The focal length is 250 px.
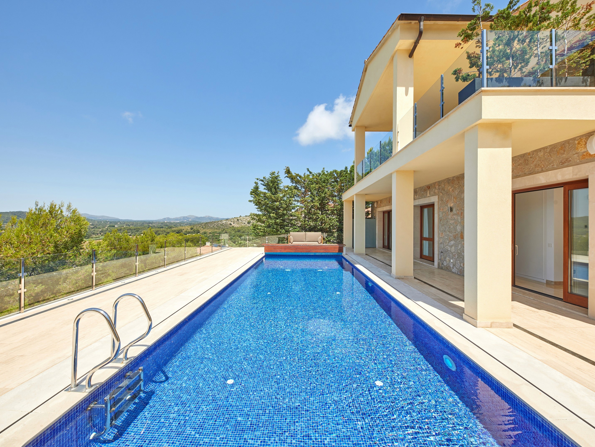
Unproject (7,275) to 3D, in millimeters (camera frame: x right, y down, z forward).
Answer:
(-4973, 896, 4430)

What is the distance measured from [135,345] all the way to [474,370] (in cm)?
428

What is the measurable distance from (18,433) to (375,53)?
432 inches

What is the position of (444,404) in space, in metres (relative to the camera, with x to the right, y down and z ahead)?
(1.57, 1.93, 2.65)

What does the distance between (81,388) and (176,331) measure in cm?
170

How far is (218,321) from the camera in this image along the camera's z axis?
16.4 feet

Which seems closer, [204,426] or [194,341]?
[204,426]

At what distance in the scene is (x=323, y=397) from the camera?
2815 mm

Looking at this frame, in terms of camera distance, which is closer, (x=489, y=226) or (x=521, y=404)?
(x=521, y=404)

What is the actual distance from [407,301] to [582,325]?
2565mm

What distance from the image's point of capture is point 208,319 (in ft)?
16.5

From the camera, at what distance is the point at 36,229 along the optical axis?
8036mm

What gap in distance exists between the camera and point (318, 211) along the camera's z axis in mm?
19008

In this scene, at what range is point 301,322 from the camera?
4916mm

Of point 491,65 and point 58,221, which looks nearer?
point 491,65

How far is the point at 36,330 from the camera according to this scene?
3932mm

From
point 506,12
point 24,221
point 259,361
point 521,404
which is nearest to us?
point 521,404

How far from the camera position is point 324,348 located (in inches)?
154

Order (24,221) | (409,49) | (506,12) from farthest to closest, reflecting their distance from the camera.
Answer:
(24,221)
(409,49)
(506,12)

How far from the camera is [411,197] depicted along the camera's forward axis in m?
6.94

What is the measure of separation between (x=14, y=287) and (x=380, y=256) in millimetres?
11700

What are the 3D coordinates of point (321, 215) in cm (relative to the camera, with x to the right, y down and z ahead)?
(184, -65, 1885)

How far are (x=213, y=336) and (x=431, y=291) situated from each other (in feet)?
16.0
